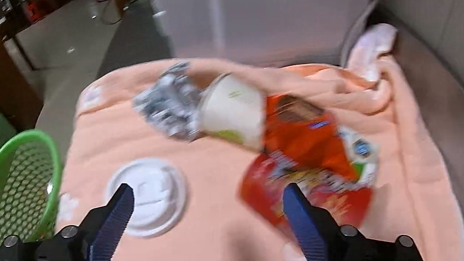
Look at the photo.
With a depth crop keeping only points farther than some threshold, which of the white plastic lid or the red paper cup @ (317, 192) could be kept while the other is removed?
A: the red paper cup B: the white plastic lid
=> B
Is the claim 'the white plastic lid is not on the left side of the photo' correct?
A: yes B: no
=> B
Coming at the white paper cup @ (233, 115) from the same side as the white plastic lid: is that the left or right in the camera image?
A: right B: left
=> B
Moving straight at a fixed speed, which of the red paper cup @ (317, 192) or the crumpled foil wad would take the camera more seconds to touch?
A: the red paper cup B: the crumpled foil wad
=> B
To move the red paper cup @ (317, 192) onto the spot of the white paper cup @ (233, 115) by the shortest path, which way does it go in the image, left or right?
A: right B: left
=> B
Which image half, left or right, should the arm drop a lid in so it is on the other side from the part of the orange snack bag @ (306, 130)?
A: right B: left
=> B
